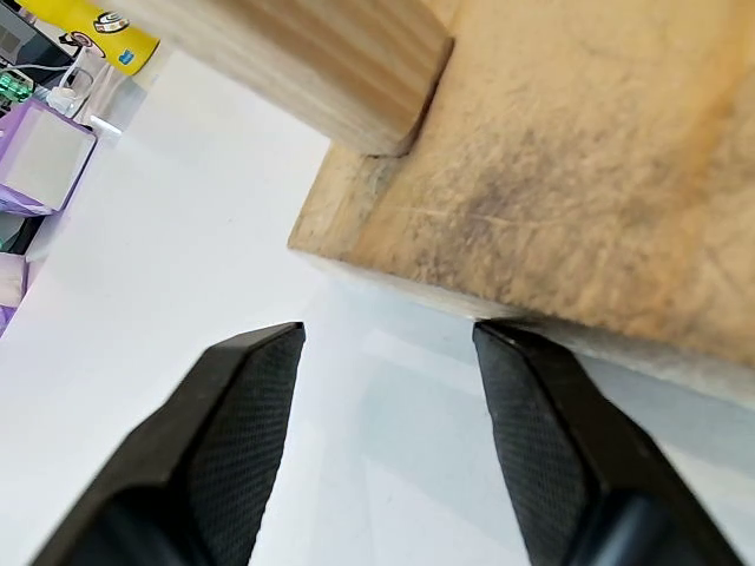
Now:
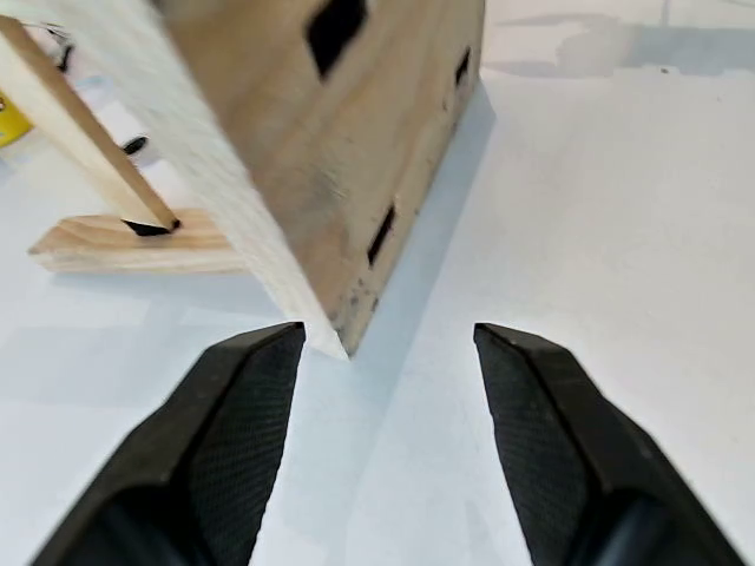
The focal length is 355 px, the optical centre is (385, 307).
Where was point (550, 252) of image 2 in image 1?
out of view
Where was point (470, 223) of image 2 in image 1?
out of view
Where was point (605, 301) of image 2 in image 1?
out of view
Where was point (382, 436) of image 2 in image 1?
out of view
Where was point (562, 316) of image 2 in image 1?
out of view
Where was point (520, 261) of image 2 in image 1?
out of view
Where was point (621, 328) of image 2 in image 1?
out of view
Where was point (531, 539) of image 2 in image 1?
on the gripper
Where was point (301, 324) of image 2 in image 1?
on the gripper
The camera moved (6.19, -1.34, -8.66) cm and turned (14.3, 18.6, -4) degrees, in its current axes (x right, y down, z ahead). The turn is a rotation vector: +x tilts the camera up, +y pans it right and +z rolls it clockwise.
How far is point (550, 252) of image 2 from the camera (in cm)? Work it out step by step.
Same point in image 1: out of view, so can't triangulate
Depth by eye ≈ 18.0 cm
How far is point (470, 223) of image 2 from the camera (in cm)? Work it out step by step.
Same point in image 1: out of view, so can't triangulate
Depth by eye ≈ 20.0 cm
